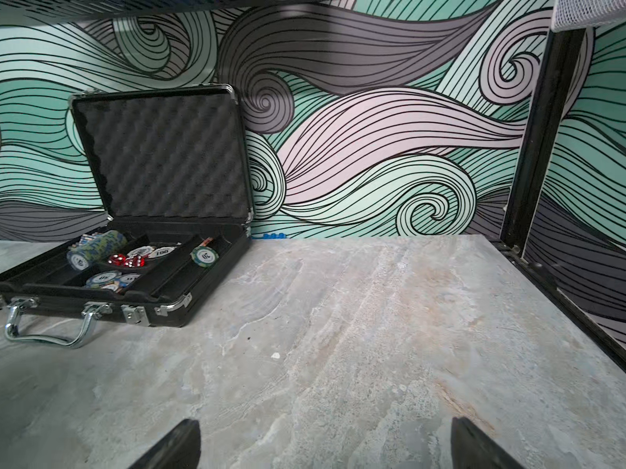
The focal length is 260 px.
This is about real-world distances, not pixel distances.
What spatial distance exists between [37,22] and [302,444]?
67.1 centimetres

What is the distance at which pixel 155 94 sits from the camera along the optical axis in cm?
41.6

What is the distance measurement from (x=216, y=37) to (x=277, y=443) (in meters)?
0.50

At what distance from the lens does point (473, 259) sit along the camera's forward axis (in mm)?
410

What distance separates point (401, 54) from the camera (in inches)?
15.83

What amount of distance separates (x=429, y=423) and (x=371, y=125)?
39.7cm

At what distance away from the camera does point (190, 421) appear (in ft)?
0.27

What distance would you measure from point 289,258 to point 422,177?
0.28 metres

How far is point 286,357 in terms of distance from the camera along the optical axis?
269 millimetres

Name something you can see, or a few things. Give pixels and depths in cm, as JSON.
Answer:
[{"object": "open black case", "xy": [165, 279], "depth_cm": 34.3}]

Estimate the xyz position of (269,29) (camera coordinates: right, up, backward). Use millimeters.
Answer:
(-67, 295, -403)

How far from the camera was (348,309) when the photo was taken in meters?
0.33

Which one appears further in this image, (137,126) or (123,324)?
(137,126)

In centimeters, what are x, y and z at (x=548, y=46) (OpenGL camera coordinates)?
(34.1, 25.4, -37.2)

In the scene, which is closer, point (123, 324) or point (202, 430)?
point (202, 430)

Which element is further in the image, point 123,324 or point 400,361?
point 123,324

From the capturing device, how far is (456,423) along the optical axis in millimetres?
90

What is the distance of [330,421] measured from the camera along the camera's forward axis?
21.4cm
